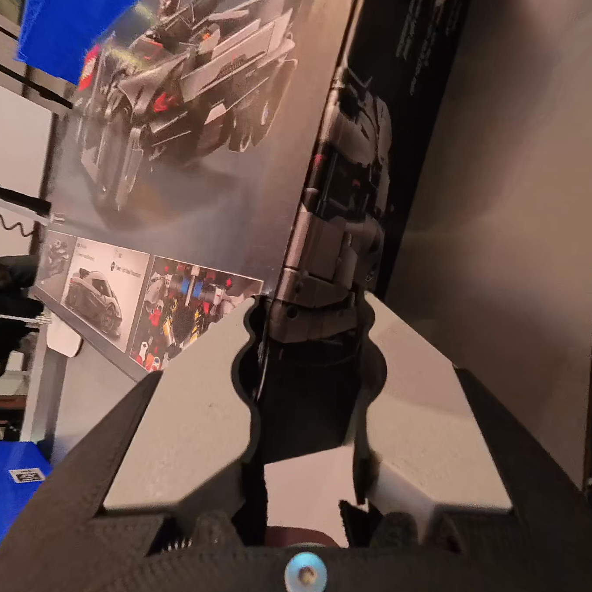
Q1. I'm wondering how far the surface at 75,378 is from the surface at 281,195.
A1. About 456 millimeters, straight-line.

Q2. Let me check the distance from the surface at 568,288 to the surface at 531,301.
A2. Best guess: 12 millimeters.

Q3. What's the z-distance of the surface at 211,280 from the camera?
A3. It's roughly 159 millimeters from the lens.

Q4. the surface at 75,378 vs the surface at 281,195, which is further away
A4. It's the surface at 75,378.

